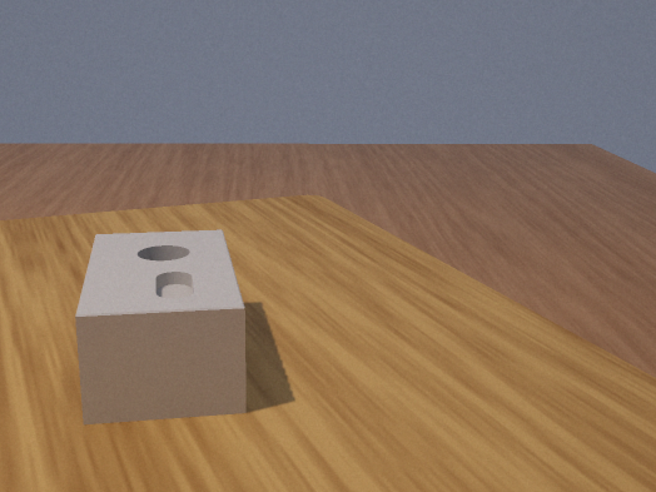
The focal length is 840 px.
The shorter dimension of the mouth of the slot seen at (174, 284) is 0.01 metres.
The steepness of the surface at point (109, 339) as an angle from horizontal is 90 deg.
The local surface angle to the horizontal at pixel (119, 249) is 0 deg.
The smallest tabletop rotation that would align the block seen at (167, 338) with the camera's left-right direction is 79 deg.
